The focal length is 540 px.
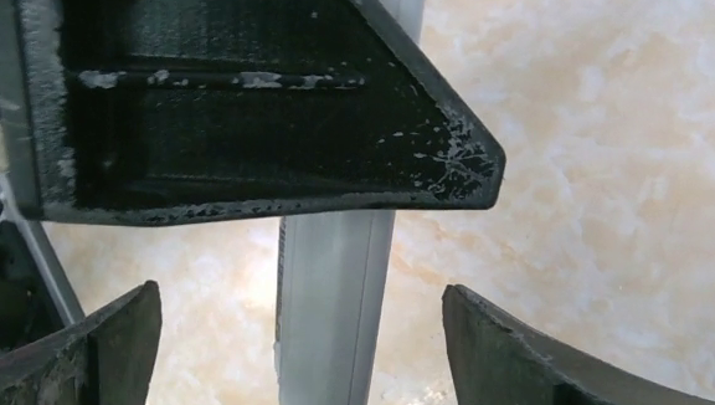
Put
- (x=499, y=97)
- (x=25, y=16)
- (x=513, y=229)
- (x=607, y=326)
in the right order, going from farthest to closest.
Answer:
(x=499, y=97), (x=513, y=229), (x=607, y=326), (x=25, y=16)

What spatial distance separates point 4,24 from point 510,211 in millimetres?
323

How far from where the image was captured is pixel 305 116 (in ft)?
0.308

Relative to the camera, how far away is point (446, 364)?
1.128 ft

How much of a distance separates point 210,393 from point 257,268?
0.329 feet

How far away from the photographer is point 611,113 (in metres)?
0.353

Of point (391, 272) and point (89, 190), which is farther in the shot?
point (391, 272)

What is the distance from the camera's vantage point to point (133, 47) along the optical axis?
0.085m

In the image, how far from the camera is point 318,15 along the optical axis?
0.293ft

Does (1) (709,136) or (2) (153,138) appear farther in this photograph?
(1) (709,136)

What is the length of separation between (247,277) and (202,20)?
0.340m

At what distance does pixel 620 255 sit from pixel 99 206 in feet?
1.034

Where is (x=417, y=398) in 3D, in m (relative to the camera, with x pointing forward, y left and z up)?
(0.344, -0.038, -0.126)

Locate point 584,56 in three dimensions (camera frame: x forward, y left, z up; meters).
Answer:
(0.368, -0.148, 0.096)

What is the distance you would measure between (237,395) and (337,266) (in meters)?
0.310

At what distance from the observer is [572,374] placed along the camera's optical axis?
0.089 meters

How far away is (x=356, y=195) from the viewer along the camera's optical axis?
0.101 m

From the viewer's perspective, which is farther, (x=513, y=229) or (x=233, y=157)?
(x=513, y=229)

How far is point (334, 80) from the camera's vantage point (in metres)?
0.093

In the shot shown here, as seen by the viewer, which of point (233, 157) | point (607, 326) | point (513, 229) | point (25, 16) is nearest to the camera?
point (25, 16)

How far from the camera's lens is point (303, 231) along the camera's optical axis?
117 millimetres

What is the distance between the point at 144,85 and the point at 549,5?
1.192 ft

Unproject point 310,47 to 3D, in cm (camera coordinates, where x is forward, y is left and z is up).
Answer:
(9.1, 0.8, 2.6)
